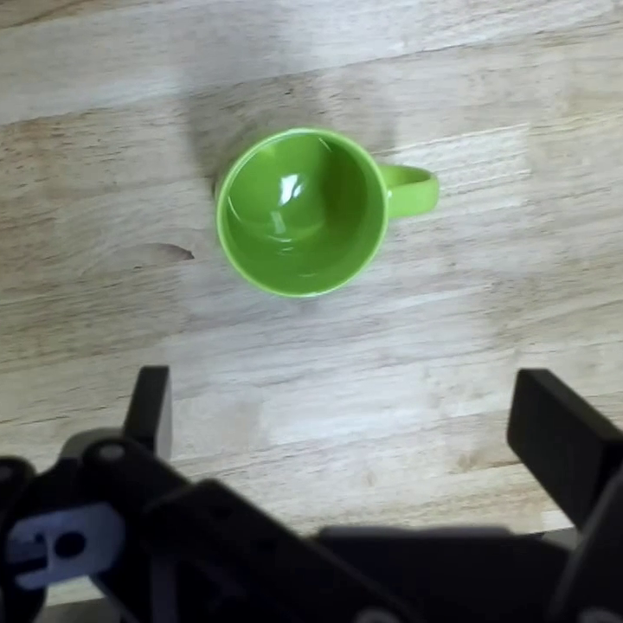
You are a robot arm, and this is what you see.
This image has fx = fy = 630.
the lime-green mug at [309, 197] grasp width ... 0.086 m
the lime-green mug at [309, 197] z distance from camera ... 0.397 m
